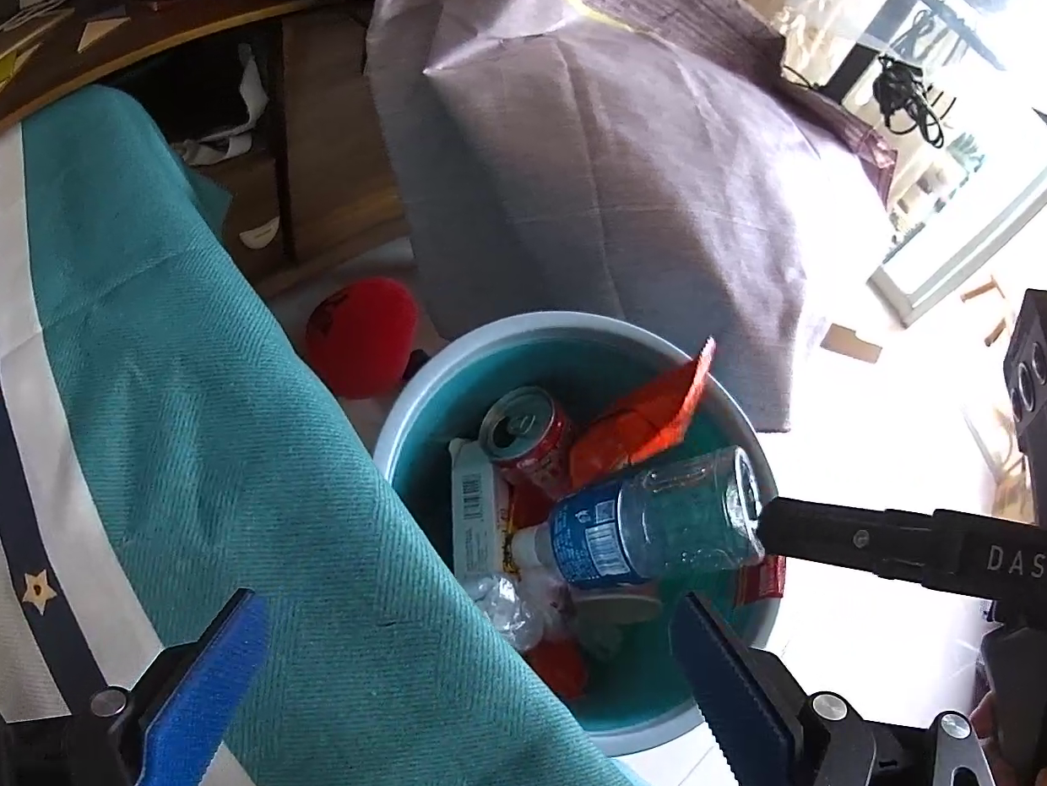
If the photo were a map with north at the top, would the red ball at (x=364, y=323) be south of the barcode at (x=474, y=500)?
no
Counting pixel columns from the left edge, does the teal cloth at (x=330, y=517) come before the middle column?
yes
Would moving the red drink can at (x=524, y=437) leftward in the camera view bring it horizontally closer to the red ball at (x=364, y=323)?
yes
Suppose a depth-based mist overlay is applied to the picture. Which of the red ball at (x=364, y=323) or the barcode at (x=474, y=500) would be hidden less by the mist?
the barcode
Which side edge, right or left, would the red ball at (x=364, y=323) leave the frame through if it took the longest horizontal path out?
right
